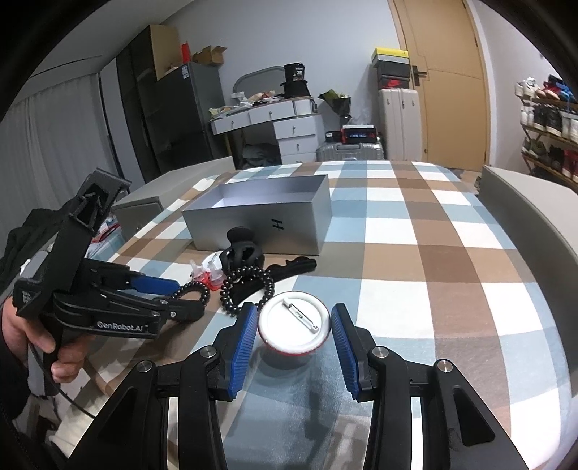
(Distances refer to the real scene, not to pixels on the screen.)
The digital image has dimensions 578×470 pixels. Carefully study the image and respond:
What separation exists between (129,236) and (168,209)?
15.66 inches

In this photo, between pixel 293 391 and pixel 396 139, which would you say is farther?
pixel 396 139

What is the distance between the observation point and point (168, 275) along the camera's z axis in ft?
0.878

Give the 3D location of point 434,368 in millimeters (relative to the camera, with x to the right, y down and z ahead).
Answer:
(52, 44, 63)

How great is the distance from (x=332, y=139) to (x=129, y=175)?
9.155 feet

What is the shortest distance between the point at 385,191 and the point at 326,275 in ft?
0.801

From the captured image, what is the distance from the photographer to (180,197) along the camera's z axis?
561 mm

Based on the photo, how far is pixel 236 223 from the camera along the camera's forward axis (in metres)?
0.256

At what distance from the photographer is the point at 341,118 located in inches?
67.93

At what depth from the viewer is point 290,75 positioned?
53.95 inches

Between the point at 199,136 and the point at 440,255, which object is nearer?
the point at 440,255

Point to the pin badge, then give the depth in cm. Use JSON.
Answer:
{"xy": [293, 321], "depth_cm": 12.3}

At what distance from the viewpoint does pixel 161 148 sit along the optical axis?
2.030 meters

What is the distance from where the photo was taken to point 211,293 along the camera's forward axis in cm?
22.5

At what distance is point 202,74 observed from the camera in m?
1.536

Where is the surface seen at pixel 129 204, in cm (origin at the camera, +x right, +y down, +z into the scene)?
(-55.6, -15.8, 58.5)

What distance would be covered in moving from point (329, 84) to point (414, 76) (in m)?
0.833

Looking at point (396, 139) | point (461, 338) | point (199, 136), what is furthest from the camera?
point (199, 136)
